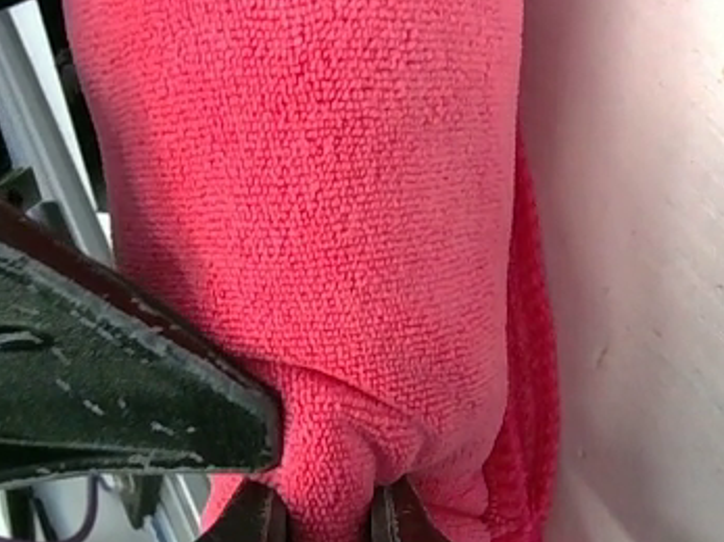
measured fingertip distance to the pink towel at 297,32: 7.8 centimetres
